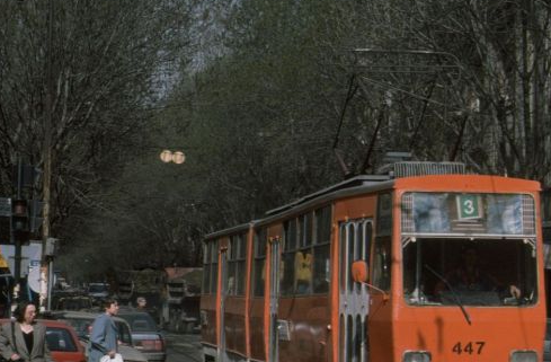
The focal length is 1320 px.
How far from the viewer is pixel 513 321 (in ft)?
49.2

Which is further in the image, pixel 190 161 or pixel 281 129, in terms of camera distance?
pixel 190 161

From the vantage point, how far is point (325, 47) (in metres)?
40.7

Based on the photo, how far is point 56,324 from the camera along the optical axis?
2109 centimetres

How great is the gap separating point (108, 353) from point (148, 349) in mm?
8976

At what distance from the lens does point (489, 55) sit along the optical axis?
33134 mm

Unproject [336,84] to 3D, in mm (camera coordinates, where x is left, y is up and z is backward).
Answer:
(-1881, 2994, -40799)

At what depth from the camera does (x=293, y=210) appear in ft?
64.1

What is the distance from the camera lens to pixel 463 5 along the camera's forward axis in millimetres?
31812

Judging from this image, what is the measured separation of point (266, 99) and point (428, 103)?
51.4 feet

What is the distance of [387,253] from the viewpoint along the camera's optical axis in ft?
49.9

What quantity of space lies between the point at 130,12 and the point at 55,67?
287 cm

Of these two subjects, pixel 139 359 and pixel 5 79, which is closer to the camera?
pixel 139 359

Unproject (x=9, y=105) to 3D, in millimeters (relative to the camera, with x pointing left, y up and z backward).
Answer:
(8373, 2378, -42511)

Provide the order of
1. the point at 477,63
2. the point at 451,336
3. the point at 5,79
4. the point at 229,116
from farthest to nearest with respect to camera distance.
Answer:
1. the point at 229,116
2. the point at 5,79
3. the point at 477,63
4. the point at 451,336

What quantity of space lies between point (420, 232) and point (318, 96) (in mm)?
28513

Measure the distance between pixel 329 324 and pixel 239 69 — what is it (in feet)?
116

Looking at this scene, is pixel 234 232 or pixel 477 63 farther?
pixel 477 63

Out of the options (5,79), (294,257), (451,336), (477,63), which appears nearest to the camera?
(451,336)

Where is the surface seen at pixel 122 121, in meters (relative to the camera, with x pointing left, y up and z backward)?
(5.00, 1.95, -43.78)

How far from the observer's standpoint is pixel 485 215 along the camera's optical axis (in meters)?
15.2

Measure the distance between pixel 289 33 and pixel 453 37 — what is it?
49.2ft

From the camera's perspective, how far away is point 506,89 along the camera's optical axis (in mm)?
32804
